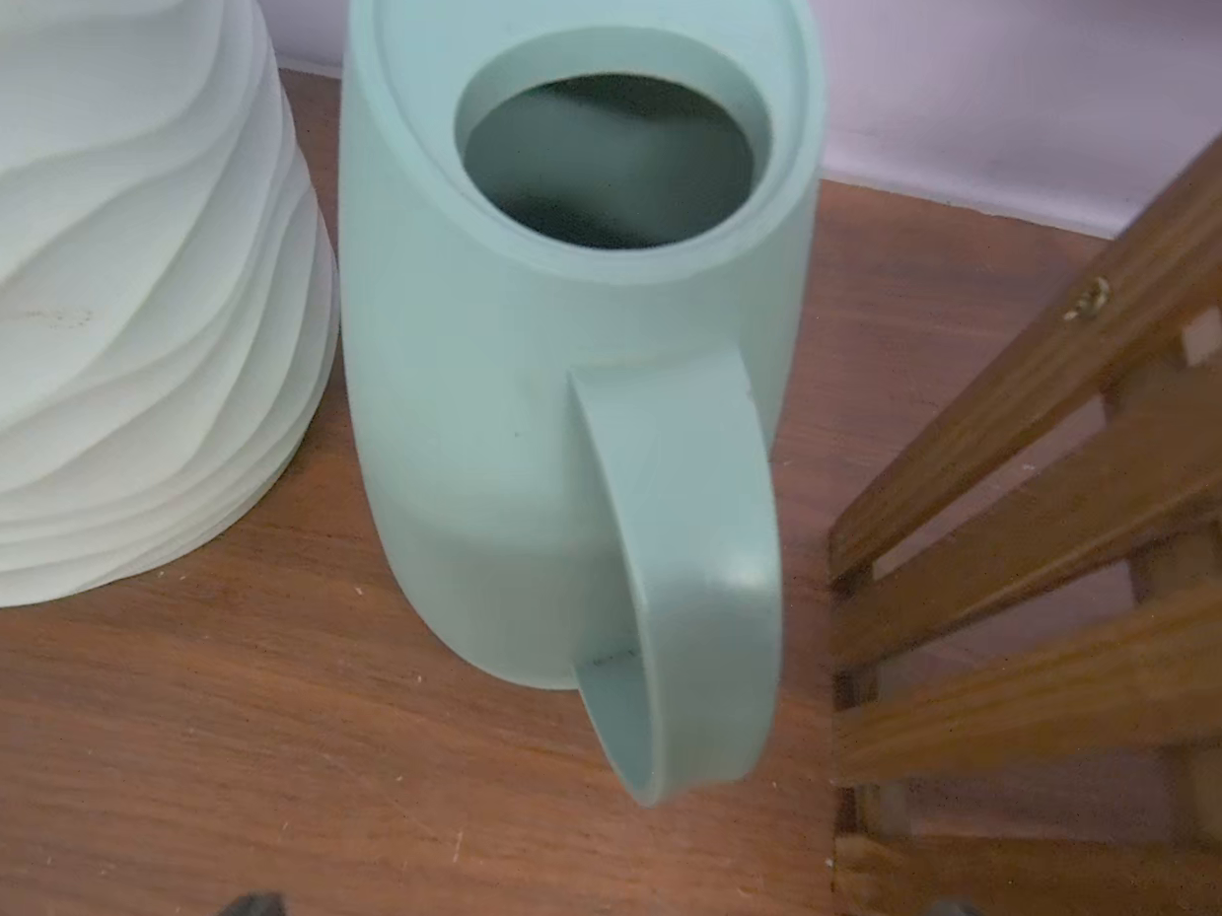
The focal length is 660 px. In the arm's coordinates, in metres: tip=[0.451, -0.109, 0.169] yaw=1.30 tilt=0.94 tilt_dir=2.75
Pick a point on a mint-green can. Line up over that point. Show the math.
Mint-green can: at (539, 405)
Where the gripper would land: (526, 896)
Gap right in the picture ≈ -0.012 m
Gap up in the picture ≈ 0.077 m
Picture right, in the arm's axes = (cos(yaw), sin(yaw)) = (cos(1.30), sin(1.30)) = (0.267, 0.964)
Picture up, in the arm's axes = (-sin(yaw), cos(yaw)) = (-0.964, 0.267)
Move = gap right * picture right + gap up * picture up = -0.012 * (0.267, 0.964) + 0.077 * (-0.964, 0.267) = (-0.077, 0.009) m
Target = tip + move = (0.451, -0.109) + (-0.077, 0.009) = (0.374, -0.100) m
Length of the move = sqrt((-0.077)^2 + 0.009^2) = 0.078 m
Lined up to begin with (within 0.02 m)? 0.078 >= 0.02, so no
